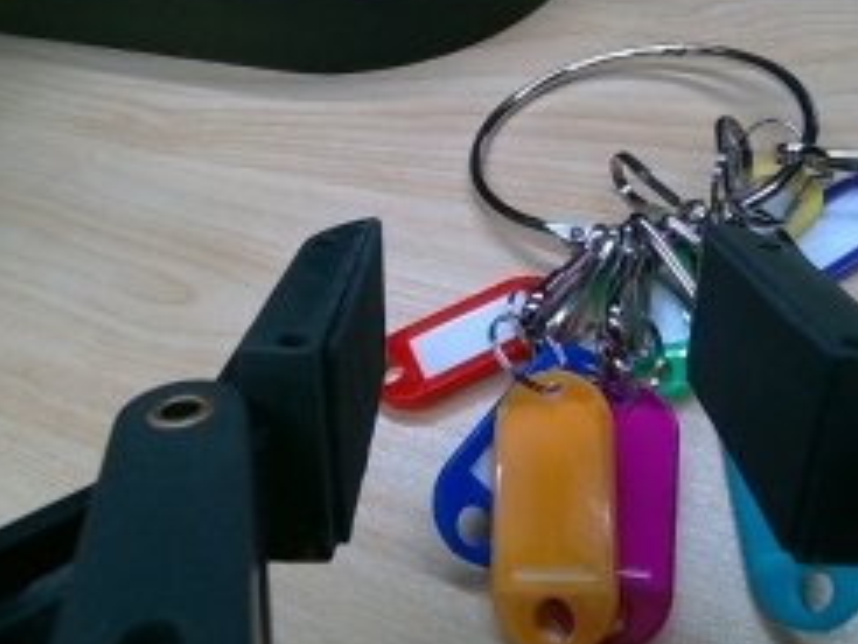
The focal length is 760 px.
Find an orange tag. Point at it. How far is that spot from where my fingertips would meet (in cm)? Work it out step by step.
Where the fingertips would meet: at (538, 299), depth: about 11.2 cm
Orange tag: at (555, 558), depth: about 12.6 cm
Ahead = object depth - fingertip depth = 12.6 - 11.2 = 1.4 cm
Right of the fingertips: about 0.4 cm
Down from the fingertips: about 4.4 cm
Distance = sqrt(ahead^2 + right^2 + down^2) = sqrt(1.4^2 + 0.4^2 + 4.4^2) = 4.6 cm
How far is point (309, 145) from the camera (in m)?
0.230
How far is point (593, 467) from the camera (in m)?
0.132
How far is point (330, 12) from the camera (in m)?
0.236
